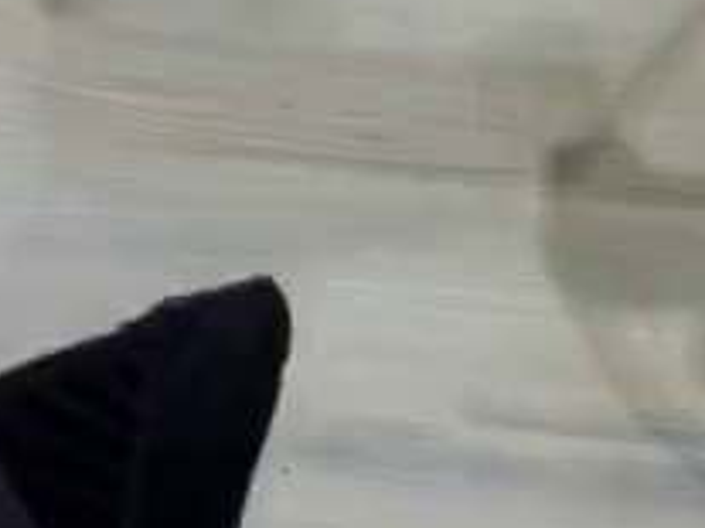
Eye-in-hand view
- is the camera less than 0.2 m away from point 301,11
True or false?
- False.
- How far would I have to move to get from point 148,56 to point 263,35 in a straight line (m)?
- 0.04 m.
- Can you tell how far point 263,35 is from the camera (m)?
- 0.47 m.
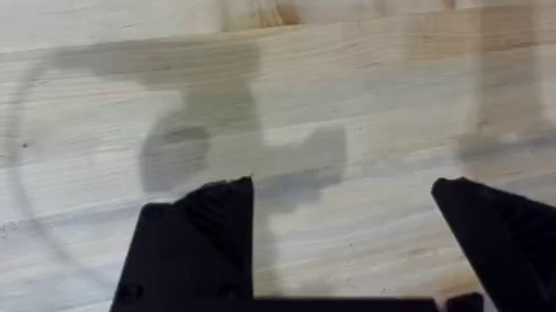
- is the camera less than 0.3 m away from point 240,134
True or false?
- False.
- How far would I have to move to get from point 57,188 to point 15,105 in a straight line (m)?
- 0.08 m.
- Can you tell how far point 57,188 is from the camera (m)?
- 0.33 m.
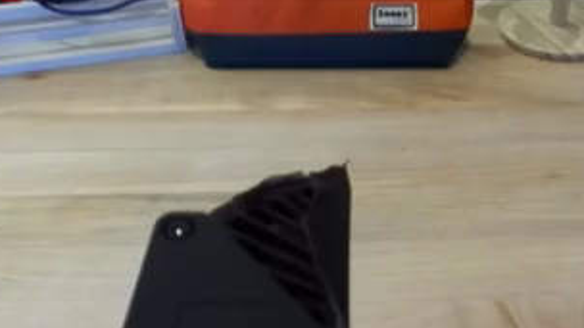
- is the camera less than 1.2 m away from point 425,89
True or false?
- True.
- How far would I have to move to get from point 400,296 to point 133,192 in a straight line (m)?
- 0.19 m.
- Can you tell how far point 417,58 is from the camera (m)?
- 0.55 m.
